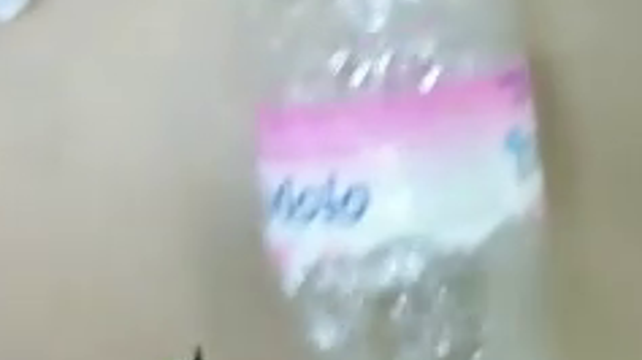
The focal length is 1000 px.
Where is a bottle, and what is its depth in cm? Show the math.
Position in the image: (399, 158)
Edges: (276, 272), (541, 253)
Span in pixels = √((541 − 276)² + (272 − 253)²) = 266 px
Physical span ≈ 5.3 cm
Depth = focal length × physical span ÷ span in pixels = 1000 × 5.3 ÷ 266 = 19.9 cm
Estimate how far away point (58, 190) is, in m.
0.23
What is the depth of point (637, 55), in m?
0.23
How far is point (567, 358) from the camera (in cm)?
24.0
